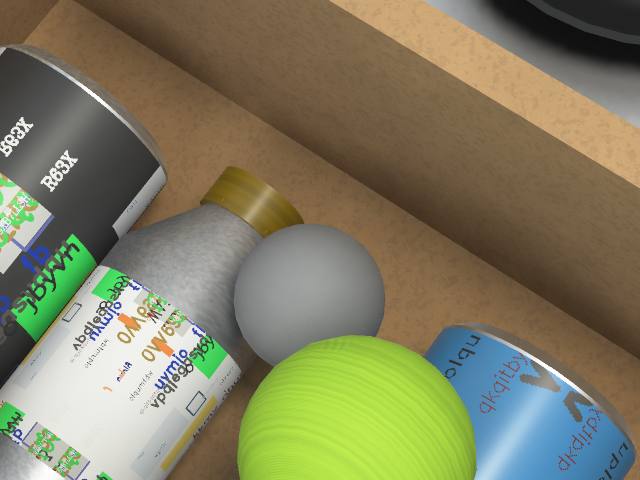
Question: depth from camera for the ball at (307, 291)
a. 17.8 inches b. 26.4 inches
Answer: a

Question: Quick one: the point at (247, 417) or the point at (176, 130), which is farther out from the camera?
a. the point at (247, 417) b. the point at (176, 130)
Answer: b

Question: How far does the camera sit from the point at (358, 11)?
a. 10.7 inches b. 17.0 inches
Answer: b

